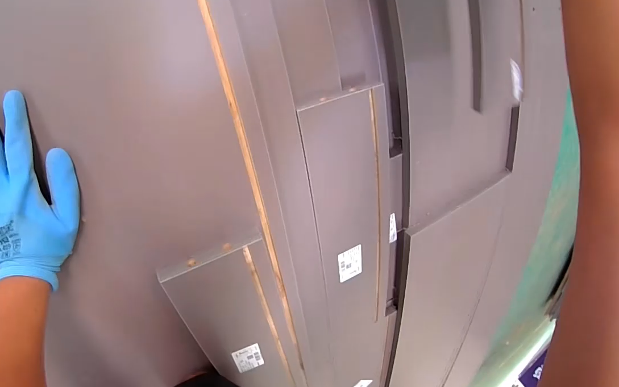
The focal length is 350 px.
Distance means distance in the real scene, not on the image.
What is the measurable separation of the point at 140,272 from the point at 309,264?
22.8 centimetres

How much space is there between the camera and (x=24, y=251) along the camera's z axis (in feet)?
0.709

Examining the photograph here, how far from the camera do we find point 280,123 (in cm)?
35.6

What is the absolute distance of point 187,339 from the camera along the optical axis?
396 millimetres

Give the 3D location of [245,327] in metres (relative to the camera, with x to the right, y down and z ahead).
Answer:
(-0.079, 0.175, 0.428)

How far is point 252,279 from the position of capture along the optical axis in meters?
0.395

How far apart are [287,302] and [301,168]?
0.193m

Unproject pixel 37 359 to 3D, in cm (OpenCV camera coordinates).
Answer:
(-19.2, 12.2, 17.4)

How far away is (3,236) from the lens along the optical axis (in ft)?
0.681

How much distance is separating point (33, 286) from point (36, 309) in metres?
0.023

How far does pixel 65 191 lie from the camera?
24.3 centimetres

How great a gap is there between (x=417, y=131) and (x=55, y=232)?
17.40 inches

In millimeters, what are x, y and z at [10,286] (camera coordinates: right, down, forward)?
(-238, 74, 196)

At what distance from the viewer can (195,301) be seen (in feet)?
1.215

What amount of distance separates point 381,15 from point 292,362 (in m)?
0.537

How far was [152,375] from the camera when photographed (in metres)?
0.420

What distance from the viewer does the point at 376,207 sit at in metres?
0.496
